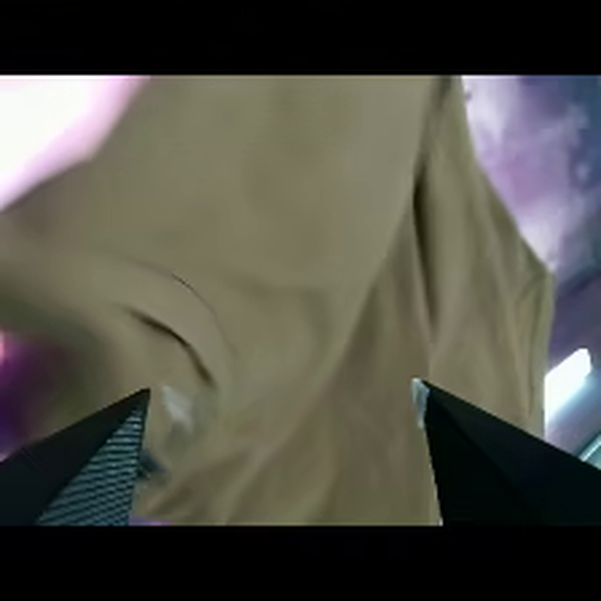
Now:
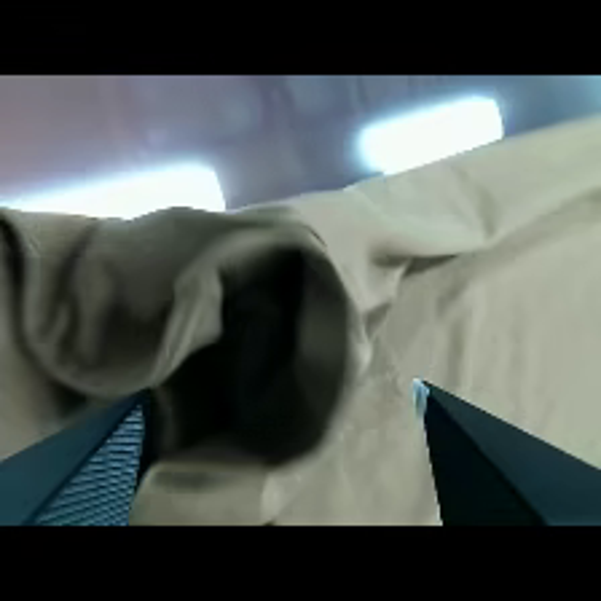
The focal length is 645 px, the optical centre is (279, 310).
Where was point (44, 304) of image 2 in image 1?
out of view
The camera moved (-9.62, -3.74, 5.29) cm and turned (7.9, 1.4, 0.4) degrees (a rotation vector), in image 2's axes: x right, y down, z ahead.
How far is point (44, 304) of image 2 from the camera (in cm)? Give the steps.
Match in image 1: out of view, so can't triangulate
Depth ≈ 24.3 cm
